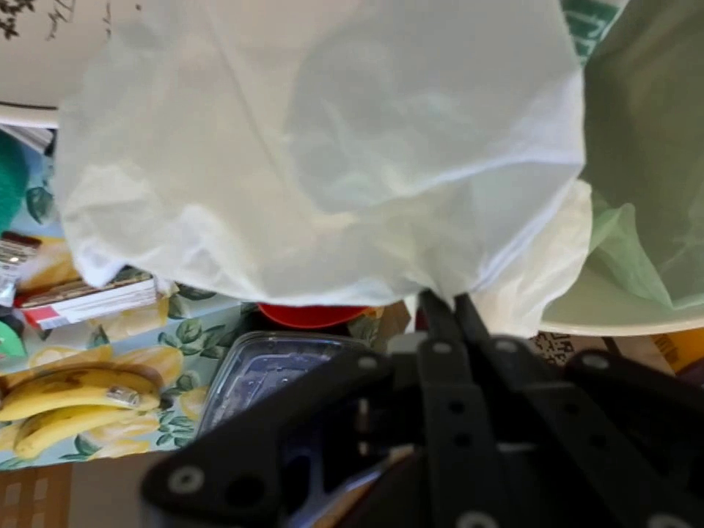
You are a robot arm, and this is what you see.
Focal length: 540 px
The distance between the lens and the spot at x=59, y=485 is 107.5 centimetres.
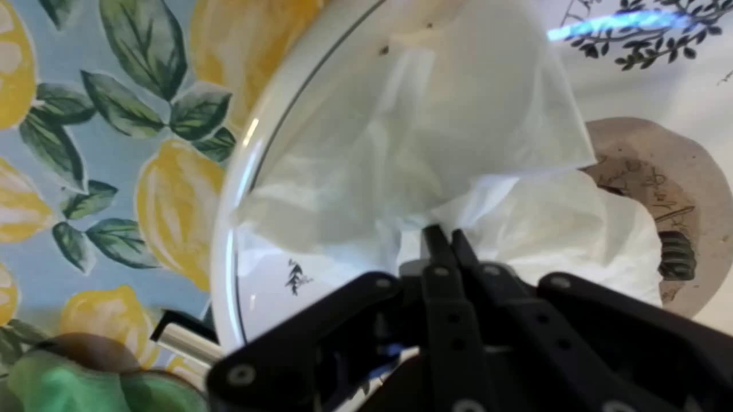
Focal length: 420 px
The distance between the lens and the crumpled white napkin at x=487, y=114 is 13.8 centimetres.
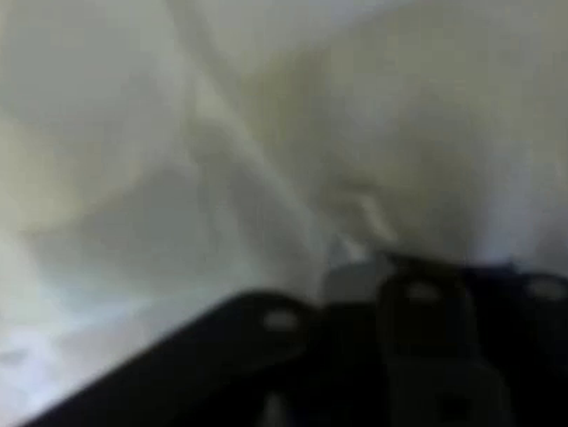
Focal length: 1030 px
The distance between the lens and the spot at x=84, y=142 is 14.0 centimetres.
